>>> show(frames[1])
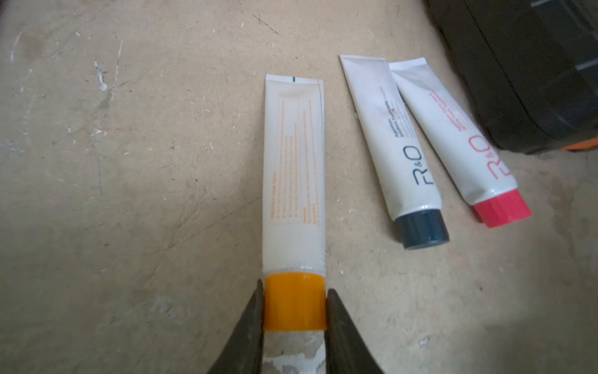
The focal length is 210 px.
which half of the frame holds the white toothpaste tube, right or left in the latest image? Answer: right
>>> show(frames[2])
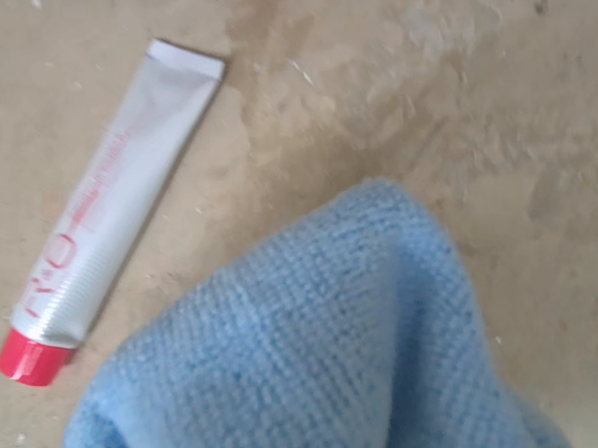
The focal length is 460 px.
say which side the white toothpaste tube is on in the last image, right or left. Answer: left
